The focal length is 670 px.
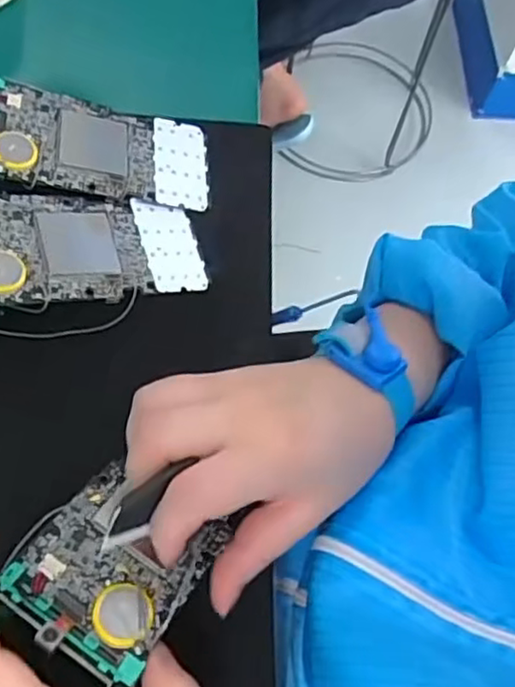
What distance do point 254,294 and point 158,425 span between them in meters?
0.148

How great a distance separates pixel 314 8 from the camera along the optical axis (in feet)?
2.836

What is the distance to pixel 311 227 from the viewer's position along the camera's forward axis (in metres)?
1.259

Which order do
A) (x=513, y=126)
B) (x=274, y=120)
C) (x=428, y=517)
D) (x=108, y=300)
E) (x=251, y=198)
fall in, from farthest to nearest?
(x=513, y=126) > (x=274, y=120) > (x=251, y=198) > (x=108, y=300) > (x=428, y=517)

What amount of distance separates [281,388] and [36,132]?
0.694 feet

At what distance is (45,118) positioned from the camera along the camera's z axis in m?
0.381

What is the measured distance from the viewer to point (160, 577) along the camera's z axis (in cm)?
28.9

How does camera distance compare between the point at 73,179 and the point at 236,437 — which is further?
the point at 73,179

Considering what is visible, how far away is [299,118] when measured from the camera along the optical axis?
118.5 cm

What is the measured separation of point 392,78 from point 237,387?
1.229m

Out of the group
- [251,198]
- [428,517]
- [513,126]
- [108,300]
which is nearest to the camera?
[428,517]

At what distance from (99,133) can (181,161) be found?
2.06 inches

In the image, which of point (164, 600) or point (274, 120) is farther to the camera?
point (274, 120)

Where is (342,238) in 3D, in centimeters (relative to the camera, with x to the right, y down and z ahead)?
(16.3, -20.1, 127.9)

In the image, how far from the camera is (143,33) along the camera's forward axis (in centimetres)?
70.3

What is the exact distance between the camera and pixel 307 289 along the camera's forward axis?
4.150ft

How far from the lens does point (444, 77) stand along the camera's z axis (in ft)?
3.977

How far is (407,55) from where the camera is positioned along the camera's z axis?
1.270m

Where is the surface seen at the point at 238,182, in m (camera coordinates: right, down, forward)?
(-0.012, -0.104, 0.425)

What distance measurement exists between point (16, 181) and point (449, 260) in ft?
0.795

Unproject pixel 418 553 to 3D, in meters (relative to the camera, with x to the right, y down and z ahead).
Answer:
(0.069, 0.090, 0.292)

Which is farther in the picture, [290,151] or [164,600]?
[290,151]

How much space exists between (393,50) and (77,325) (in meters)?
1.146
